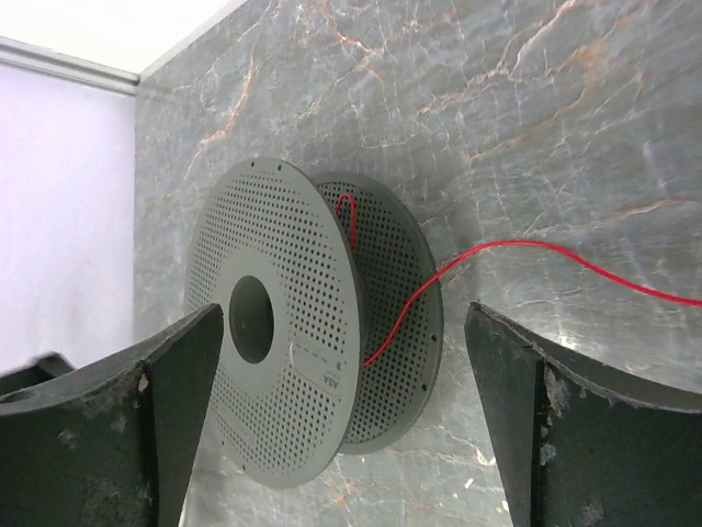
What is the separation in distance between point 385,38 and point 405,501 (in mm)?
288

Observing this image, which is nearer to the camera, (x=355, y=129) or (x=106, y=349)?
(x=355, y=129)

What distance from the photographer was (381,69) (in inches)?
10.75

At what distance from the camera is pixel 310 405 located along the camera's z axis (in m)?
0.221

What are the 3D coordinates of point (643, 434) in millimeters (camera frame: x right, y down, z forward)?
(43, 25, 62)

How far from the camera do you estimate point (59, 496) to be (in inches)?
2.62

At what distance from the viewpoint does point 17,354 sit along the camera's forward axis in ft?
2.076

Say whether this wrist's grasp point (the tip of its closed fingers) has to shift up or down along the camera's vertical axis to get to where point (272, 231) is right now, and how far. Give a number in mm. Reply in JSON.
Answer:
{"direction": "up", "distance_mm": 37}

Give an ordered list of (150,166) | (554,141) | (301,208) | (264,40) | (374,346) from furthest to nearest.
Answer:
(150,166) > (264,40) > (374,346) > (301,208) > (554,141)

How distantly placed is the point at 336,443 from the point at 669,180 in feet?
0.595

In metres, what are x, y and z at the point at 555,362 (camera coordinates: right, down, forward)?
(0.045, 0.021, 0.093)

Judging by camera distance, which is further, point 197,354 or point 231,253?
point 231,253

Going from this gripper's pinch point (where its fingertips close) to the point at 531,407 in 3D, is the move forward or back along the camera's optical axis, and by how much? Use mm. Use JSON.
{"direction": "back", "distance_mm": 50}

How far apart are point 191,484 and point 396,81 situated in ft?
1.593

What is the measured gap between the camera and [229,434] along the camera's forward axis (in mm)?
286

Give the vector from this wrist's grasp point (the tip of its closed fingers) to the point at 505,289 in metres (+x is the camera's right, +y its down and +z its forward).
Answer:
(0.080, -0.006, 0.064)

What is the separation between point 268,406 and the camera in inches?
9.82

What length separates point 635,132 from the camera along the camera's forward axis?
0.565ft

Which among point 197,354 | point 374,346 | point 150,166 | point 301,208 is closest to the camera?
point 197,354

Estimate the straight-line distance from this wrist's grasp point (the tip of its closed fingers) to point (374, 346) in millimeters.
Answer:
134

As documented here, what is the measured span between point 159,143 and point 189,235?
158 millimetres

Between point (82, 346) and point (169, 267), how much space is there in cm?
27.4

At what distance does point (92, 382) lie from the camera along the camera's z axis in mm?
82

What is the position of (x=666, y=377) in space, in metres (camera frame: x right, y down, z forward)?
(0.123, 0.044, 0.165)

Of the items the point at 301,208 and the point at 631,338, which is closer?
the point at 631,338

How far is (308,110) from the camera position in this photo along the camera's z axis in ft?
1.075

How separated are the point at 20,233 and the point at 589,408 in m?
0.749
